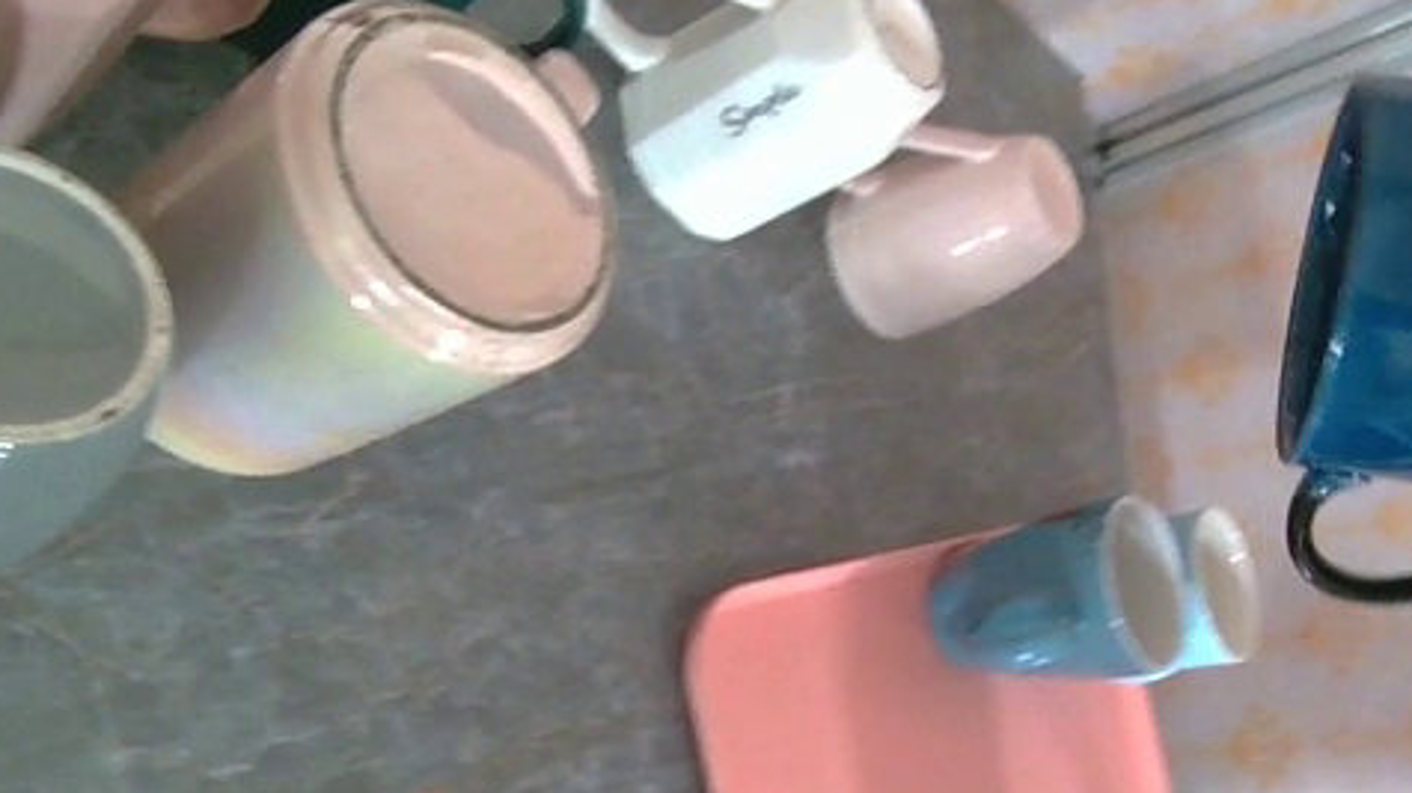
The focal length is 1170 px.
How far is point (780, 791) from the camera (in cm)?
46.3
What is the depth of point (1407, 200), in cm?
23.0
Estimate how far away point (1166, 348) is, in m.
0.907
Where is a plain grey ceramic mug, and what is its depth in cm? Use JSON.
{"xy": [49, 289], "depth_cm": 19.7}
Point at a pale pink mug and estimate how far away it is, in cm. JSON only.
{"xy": [949, 230], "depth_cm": 53.3}
